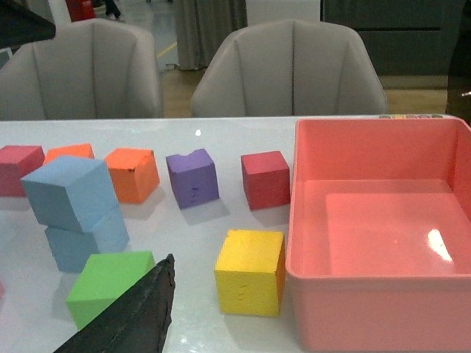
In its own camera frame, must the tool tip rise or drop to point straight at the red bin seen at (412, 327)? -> down
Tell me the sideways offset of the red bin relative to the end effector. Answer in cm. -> 9.6 cm right
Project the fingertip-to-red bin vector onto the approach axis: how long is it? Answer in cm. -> approximately 15.7 cm
